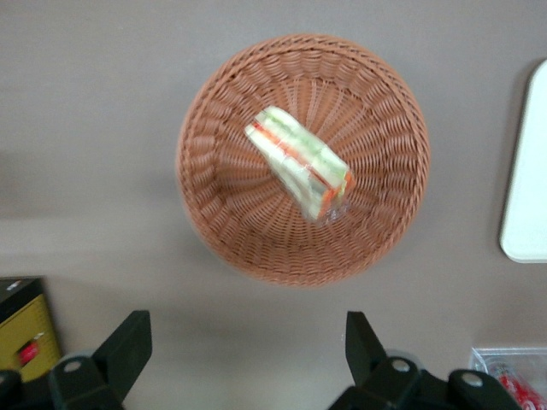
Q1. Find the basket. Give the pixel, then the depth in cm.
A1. 214,213, 42.1 centimetres

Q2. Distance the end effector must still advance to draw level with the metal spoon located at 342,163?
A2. There isn't a metal spoon in this view.

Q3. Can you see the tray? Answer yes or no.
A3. Yes.

